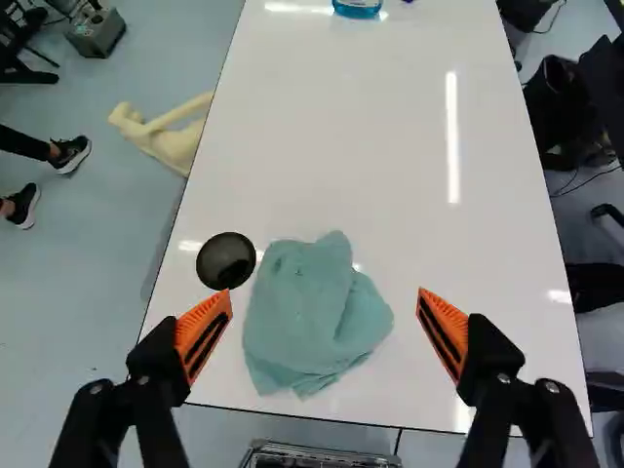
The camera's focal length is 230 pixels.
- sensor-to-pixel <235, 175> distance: 15.0 inches
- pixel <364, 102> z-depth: 17.1 inches
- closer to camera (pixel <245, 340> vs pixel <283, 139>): Pixel <245, 340>
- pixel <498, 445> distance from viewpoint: 3.1 inches
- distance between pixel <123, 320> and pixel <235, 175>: 44.5 inches
